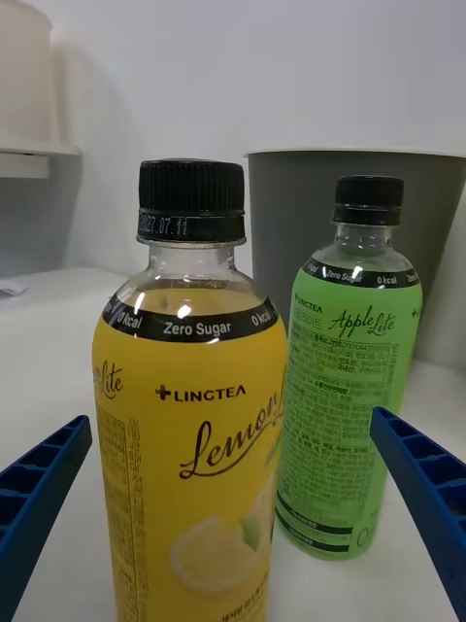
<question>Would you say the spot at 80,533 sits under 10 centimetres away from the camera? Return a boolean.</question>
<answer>false</answer>
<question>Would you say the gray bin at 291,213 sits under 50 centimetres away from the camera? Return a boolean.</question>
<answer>true</answer>
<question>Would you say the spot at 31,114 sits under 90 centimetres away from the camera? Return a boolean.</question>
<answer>true</answer>
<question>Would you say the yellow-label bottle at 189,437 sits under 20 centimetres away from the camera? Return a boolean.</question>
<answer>true</answer>
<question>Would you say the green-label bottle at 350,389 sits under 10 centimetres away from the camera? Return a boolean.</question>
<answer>false</answer>
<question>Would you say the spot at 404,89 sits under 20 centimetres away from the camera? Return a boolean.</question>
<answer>false</answer>
